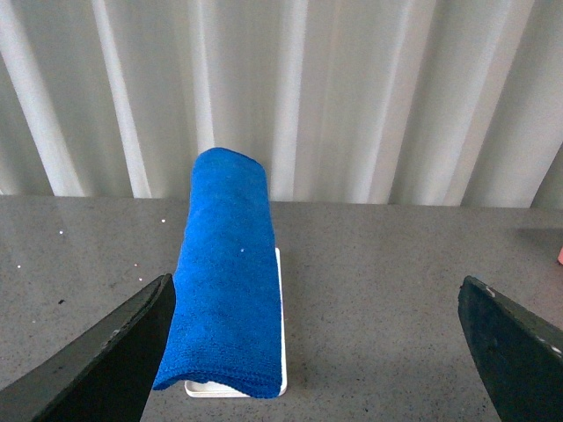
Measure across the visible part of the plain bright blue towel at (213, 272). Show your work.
Actual size ≈ 9.4 cm
Opposite edges: (177, 266), (278, 285)
Size in pixels = √((278 − 177)² + (285 − 266)²) = 103 px
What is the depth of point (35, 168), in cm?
71.0
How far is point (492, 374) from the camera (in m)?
0.086
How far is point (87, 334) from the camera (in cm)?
7.3
